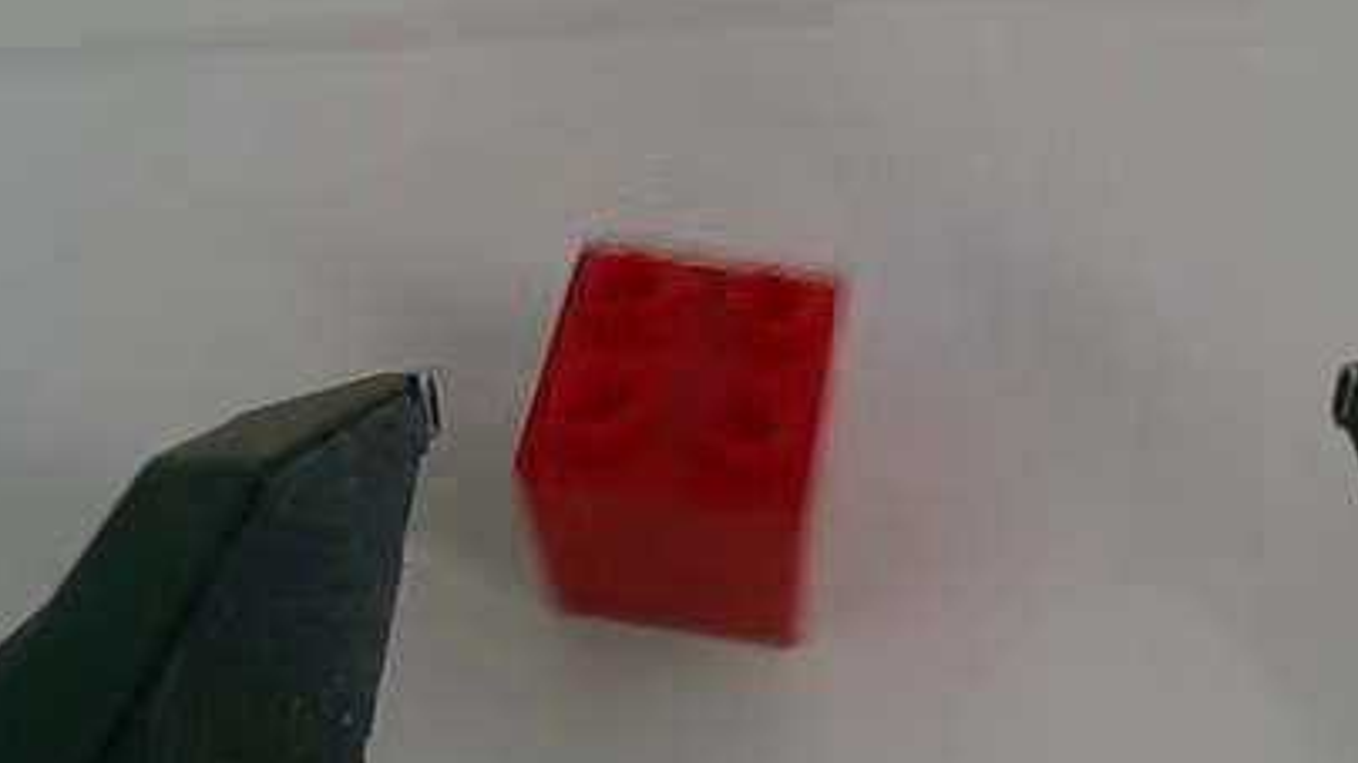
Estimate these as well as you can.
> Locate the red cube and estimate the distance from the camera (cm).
[680, 438], 13.9 cm
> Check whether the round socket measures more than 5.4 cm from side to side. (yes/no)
I can't tell, because I don't see any round socket.
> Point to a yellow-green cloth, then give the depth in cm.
No yellow-green cloth in view, so I can't say.
